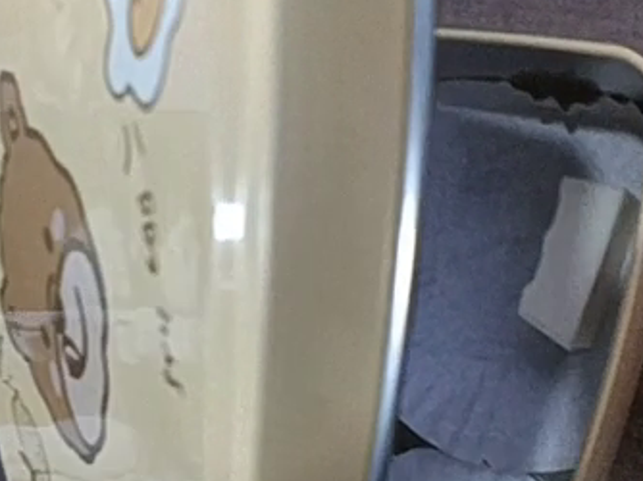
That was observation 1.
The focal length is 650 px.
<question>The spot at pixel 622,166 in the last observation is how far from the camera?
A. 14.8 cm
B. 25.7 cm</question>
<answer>A</answer>
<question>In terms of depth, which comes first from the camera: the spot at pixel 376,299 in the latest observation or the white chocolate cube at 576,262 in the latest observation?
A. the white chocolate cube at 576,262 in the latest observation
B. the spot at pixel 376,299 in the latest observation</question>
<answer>B</answer>
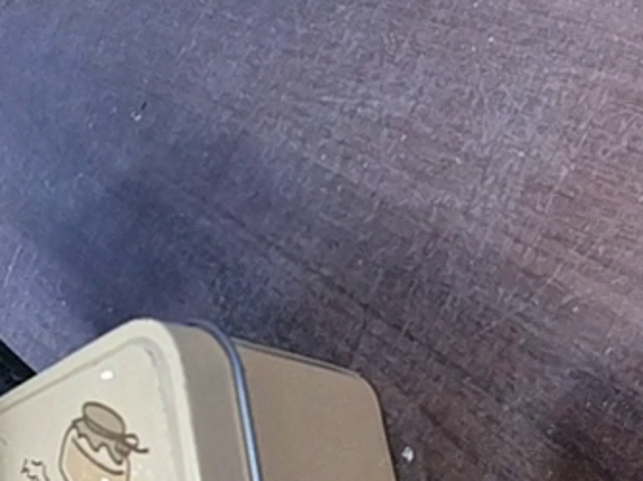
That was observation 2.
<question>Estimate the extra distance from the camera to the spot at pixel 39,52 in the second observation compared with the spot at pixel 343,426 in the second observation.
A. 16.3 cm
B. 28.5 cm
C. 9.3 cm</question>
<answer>A</answer>
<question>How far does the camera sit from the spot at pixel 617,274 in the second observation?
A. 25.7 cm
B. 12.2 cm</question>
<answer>B</answer>
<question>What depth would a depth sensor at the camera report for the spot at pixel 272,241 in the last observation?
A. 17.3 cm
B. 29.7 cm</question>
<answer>A</answer>
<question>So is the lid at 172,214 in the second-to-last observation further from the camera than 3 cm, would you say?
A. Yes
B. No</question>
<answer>A</answer>
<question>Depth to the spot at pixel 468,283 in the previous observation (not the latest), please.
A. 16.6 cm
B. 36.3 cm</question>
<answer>A</answer>
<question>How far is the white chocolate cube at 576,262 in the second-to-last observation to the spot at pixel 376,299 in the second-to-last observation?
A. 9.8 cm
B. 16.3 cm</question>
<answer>A</answer>
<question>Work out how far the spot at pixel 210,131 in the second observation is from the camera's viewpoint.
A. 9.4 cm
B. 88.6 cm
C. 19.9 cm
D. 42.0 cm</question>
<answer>C</answer>
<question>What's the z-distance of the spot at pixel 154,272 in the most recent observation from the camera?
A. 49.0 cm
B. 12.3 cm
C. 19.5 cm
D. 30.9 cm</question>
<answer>C</answer>
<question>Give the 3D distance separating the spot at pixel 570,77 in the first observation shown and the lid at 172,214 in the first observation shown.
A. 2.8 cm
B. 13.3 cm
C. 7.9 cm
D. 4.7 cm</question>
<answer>B</answer>
